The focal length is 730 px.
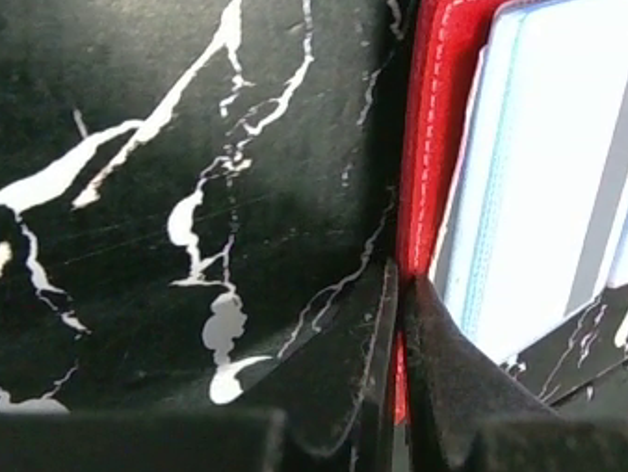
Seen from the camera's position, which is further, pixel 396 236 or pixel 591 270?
pixel 591 270

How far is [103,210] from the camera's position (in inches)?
4.36

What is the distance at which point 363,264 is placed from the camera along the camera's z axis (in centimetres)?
15.1

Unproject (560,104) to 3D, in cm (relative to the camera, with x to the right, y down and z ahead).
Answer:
(4.9, -2.6, 13.8)

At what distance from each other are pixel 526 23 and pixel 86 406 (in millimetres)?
99

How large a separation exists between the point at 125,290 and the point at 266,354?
38 millimetres

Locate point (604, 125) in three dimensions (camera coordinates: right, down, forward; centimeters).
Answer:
(6.4, -2.4, 15.3)

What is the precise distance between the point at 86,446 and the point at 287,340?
11.6 centimetres

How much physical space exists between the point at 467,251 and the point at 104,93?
7.9cm

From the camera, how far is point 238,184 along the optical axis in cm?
12.2

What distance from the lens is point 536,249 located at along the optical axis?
0.532ft

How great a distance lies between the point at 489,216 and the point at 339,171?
0.110 ft

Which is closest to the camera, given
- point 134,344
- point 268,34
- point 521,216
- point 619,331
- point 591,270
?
point 268,34

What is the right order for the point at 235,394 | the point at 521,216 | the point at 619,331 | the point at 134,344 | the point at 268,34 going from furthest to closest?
the point at 619,331 > the point at 521,216 > the point at 134,344 > the point at 268,34 > the point at 235,394

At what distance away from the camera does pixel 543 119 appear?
138mm

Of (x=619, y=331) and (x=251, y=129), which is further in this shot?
(x=619, y=331)

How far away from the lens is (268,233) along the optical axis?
132mm

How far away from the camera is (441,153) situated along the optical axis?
0.131m

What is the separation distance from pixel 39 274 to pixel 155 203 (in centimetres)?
1.9

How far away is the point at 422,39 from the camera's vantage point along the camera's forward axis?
11.9 centimetres

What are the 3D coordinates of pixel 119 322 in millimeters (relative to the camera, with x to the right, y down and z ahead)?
(-31, 14, 124)

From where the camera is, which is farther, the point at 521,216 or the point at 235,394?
the point at 521,216

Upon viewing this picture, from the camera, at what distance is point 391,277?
13.9 cm
